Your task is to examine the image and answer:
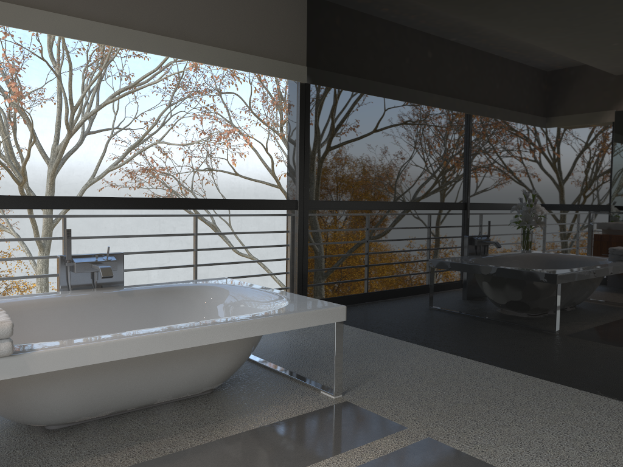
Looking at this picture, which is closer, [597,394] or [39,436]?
[39,436]

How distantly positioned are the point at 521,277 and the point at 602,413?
911 millimetres

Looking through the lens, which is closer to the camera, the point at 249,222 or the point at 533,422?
the point at 533,422

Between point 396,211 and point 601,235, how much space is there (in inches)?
60.8

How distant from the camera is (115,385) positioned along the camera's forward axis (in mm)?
2462

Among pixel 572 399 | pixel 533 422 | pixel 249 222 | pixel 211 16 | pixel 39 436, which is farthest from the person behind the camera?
pixel 249 222

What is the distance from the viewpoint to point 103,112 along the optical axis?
563cm

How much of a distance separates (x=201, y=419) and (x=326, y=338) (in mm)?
1727

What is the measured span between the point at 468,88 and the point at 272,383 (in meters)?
2.34

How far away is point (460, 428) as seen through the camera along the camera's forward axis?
8.46 ft

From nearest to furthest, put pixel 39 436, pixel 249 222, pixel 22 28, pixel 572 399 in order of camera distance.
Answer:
pixel 39 436, pixel 572 399, pixel 22 28, pixel 249 222

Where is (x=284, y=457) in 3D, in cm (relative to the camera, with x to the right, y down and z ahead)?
(-11, 96, 226)

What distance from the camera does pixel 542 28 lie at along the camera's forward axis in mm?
3274

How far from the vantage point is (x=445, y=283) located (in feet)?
12.7

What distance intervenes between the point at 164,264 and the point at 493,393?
3836mm

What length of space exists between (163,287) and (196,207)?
42.7 inches

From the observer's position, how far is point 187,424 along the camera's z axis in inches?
101

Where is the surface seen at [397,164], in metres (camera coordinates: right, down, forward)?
(0.67, -0.50, 4.20)

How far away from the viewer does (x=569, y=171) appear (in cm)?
316

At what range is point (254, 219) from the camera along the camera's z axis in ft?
22.2

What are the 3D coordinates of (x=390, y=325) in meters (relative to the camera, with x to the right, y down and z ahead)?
(0.63, 0.77, 4.30)

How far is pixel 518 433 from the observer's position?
99.5 inches

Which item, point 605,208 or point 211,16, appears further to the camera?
point 211,16
